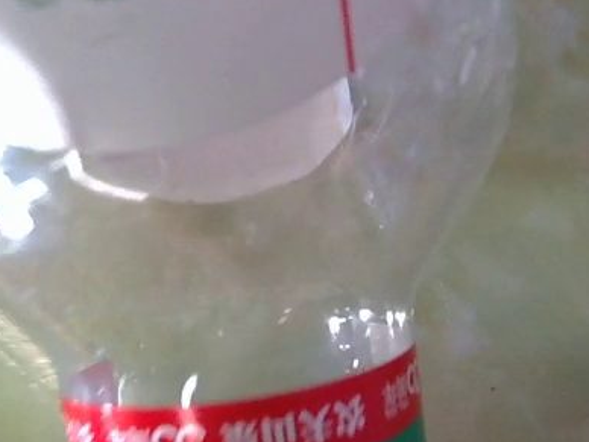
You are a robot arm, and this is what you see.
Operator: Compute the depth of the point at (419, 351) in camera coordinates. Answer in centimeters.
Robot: 10.7 centimeters
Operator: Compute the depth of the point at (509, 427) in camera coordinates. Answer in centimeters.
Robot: 10.7 centimeters
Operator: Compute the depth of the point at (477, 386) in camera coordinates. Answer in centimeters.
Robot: 10.7 centimeters
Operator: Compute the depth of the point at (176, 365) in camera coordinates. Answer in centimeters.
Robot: 6.3 centimeters
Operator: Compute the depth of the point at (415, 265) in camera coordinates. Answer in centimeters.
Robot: 10.5 centimeters
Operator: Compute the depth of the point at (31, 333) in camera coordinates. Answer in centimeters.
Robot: 10.7 centimeters
